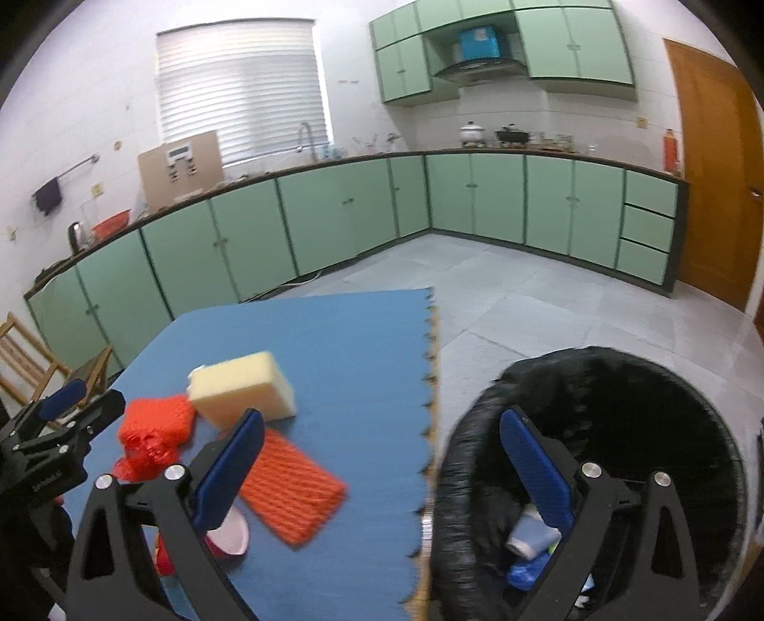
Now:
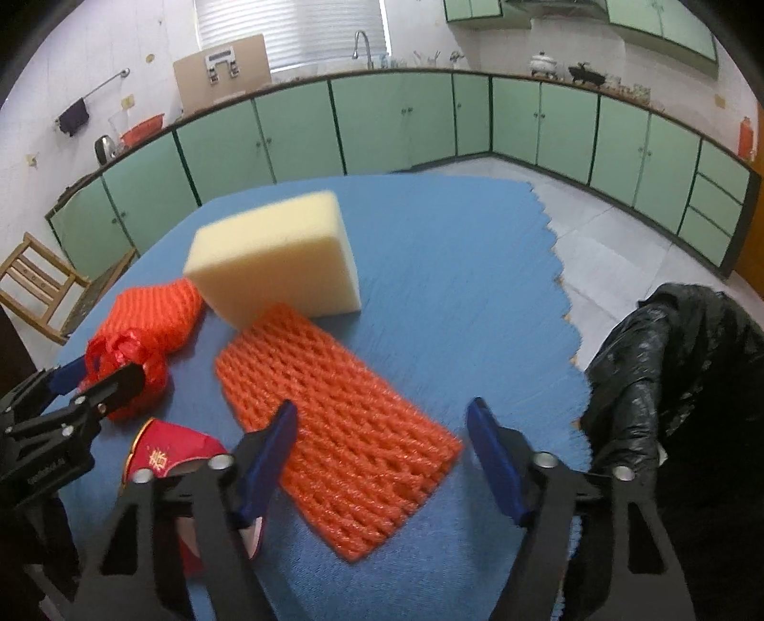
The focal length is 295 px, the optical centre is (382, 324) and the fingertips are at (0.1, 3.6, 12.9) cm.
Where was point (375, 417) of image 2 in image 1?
[300, 473]
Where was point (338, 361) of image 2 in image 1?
[281, 446]
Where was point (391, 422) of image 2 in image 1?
[309, 475]
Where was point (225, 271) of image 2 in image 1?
[212, 400]
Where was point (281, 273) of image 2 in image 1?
[245, 400]
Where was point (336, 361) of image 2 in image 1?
[280, 447]
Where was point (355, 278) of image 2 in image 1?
[290, 396]
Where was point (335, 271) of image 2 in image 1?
[274, 398]
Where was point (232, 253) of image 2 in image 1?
[215, 391]
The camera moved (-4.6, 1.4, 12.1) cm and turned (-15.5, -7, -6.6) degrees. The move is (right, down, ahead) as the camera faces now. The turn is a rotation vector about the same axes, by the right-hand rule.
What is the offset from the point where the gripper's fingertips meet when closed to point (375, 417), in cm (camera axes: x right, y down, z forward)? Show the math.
In image 1: (300, 473)
Lens distortion: too large to triangulate
Depth by eye ≈ 12.0 cm
Right of the camera = (x - centre x) · depth / focal length = (375 - 382) · 12.0 / 295 = -0.3 cm
Down from the camera = (y - centre y) · depth / focal length = (417 - 324) · 12.0 / 295 = 3.8 cm
From the fingertips = (right, down, depth) - fingertips = (-0.3, 3.8, 12.0) - (0.1, 3.6, 12.9) = (-0.4, 0.2, -0.9) cm
If I closed now, would that point be between the fingertips? yes
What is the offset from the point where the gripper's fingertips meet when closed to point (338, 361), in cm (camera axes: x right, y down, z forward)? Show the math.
In image 1: (281, 446)
Lens distortion: too large to triangulate
Depth by eye ≈ 14.3 cm
Right of the camera = (x - centre x) · depth / focal length = (338 - 382) · 14.3 / 295 = -2.1 cm
Down from the camera = (y - centre y) · depth / focal length = (361 - 324) · 14.3 / 295 = 1.8 cm
From the fingertips = (right, down, depth) - fingertips = (-2.1, 1.8, 14.3) - (0.1, 3.6, 12.9) = (-2.2, -1.8, 1.4) cm
If I closed now, would that point be between the fingertips? no
